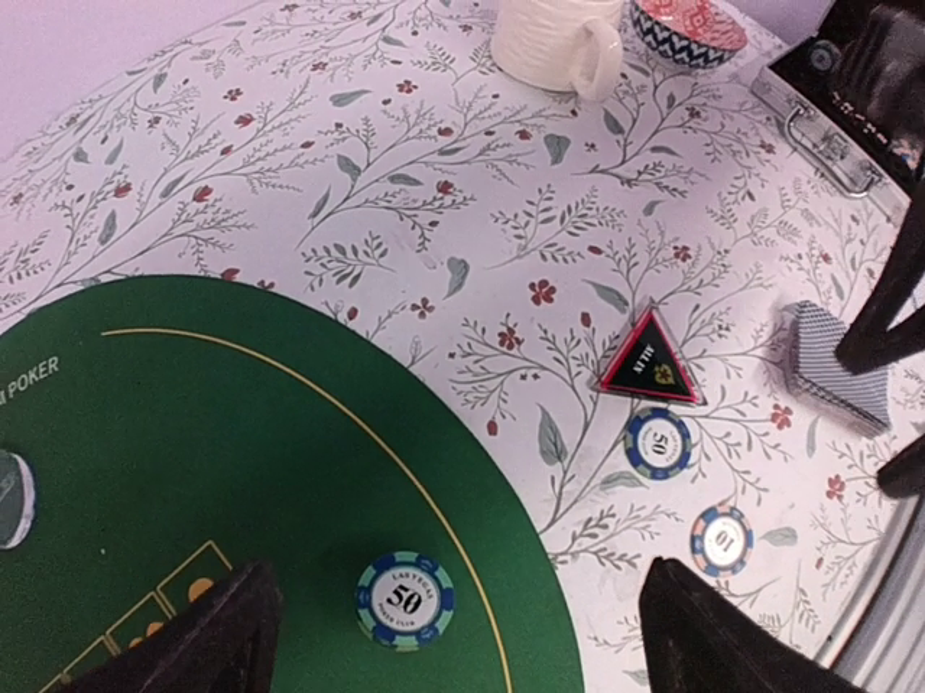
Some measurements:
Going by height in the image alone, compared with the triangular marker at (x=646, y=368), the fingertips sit lower.
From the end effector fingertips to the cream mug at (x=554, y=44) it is 0.35 m.
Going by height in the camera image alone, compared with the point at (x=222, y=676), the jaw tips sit higher.
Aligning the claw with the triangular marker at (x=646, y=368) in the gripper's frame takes 0.10 m right and 0.04 m down.
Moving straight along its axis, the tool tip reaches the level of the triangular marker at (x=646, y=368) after 0.16 m.
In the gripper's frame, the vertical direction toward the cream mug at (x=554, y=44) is up.
